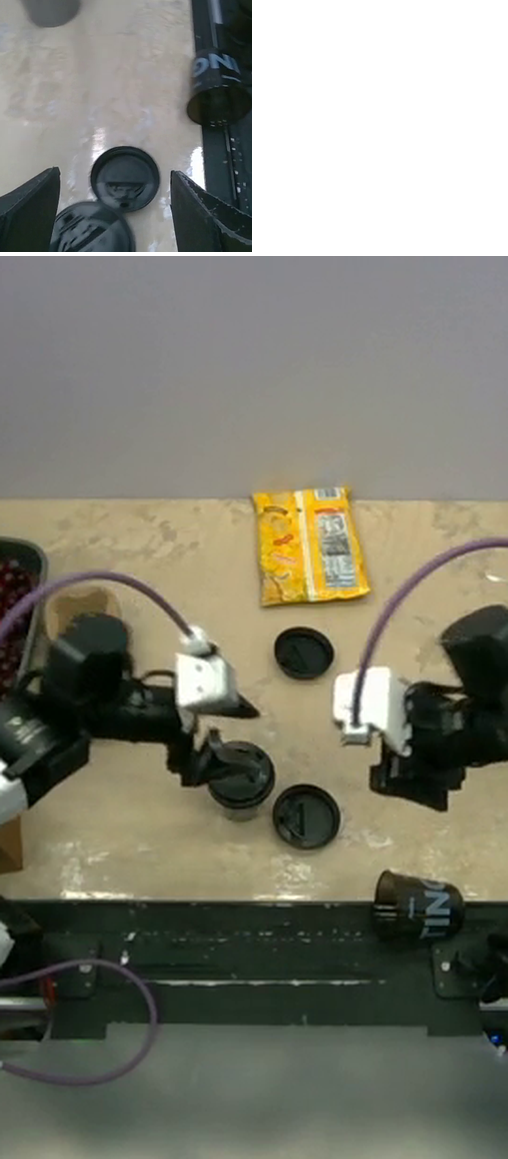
**How far must the fingertips go to be at the round black plastic lid at (89,249)? Roughly is fine.**
About 143 mm.

